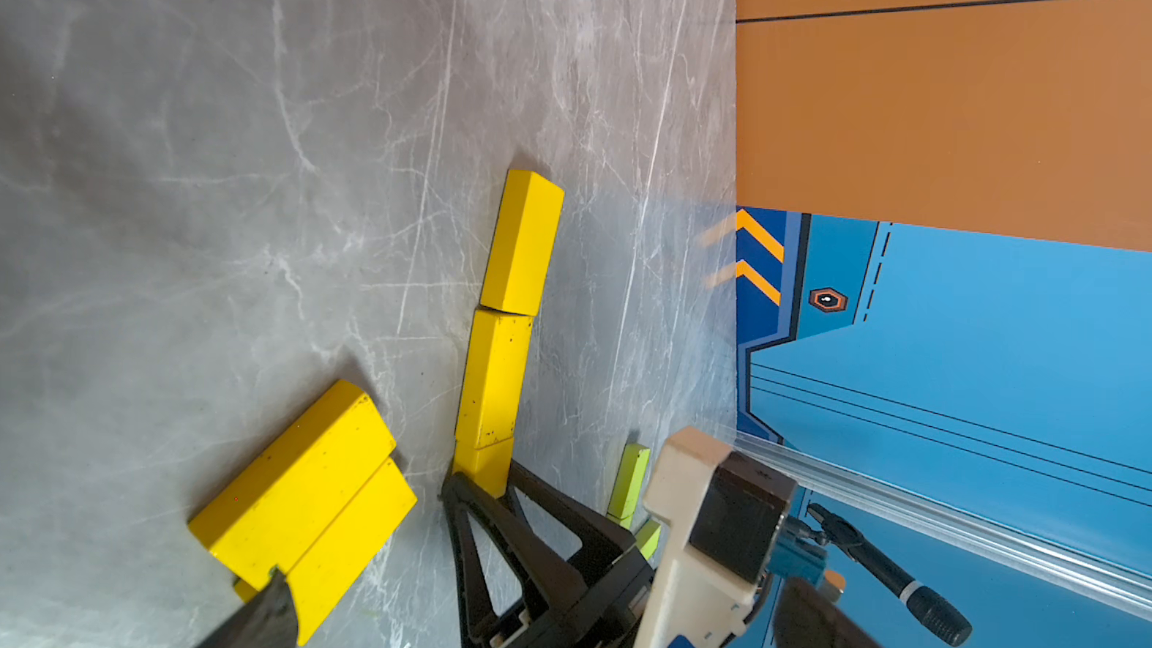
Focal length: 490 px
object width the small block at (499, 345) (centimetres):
3
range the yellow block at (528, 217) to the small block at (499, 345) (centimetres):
6
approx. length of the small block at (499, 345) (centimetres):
6
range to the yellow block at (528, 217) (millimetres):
223
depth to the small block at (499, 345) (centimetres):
23
